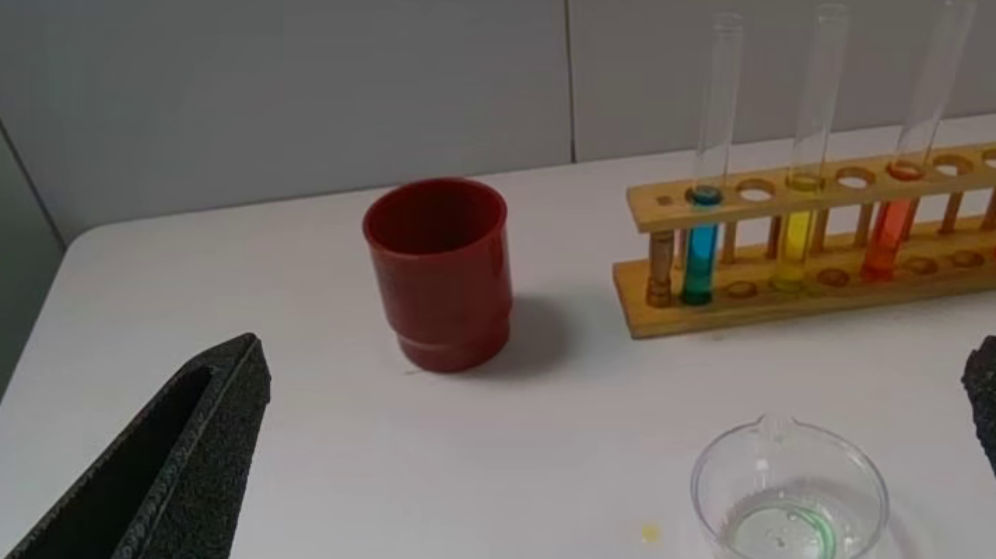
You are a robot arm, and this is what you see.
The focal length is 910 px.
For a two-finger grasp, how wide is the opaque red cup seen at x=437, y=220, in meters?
About 0.072 m.

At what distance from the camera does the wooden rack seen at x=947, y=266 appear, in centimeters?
It's roughly 56.9 cm from the lens.

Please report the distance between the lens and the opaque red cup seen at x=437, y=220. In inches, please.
Depth: 21.5 in.

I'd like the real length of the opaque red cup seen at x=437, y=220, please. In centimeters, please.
I'd guess 11.4 cm.

